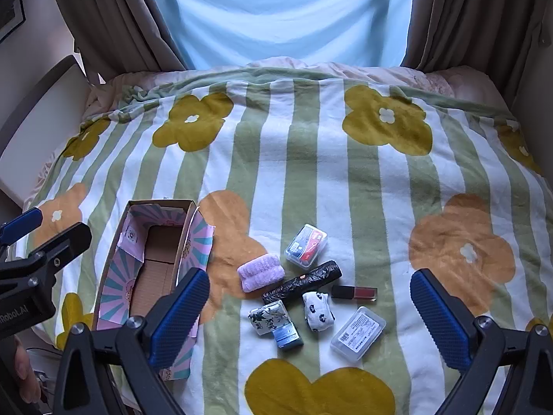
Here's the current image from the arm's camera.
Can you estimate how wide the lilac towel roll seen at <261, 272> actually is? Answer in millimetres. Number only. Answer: 52
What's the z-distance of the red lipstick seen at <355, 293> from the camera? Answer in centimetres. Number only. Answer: 39
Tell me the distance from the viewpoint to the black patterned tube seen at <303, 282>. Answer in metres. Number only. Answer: 0.40
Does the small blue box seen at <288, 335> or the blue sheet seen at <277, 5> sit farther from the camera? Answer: blue sheet
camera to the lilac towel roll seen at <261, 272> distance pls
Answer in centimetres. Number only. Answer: 39
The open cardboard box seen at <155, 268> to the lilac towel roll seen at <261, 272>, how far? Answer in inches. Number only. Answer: 10
